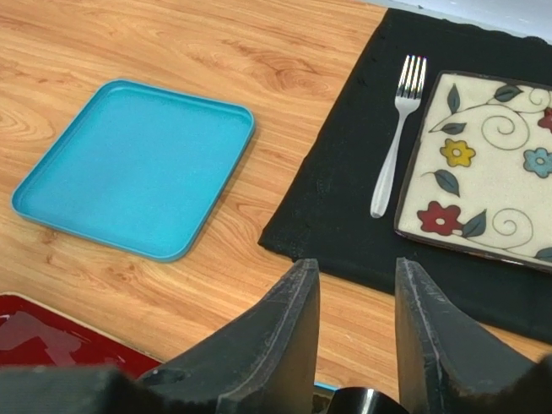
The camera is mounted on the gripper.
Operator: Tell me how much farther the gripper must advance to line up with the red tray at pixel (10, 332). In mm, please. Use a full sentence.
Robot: Ignoring sideways offset, the red tray is ahead of the fingertips along the gripper's axis by 122 millimeters.
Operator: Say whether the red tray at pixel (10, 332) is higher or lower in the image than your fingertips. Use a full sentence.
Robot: In the image, the red tray at pixel (10, 332) appears lower than the fingertips.
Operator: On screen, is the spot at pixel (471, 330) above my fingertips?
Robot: No.
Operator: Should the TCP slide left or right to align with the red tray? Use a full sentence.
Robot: To reach the red tray, the hand has to go left.
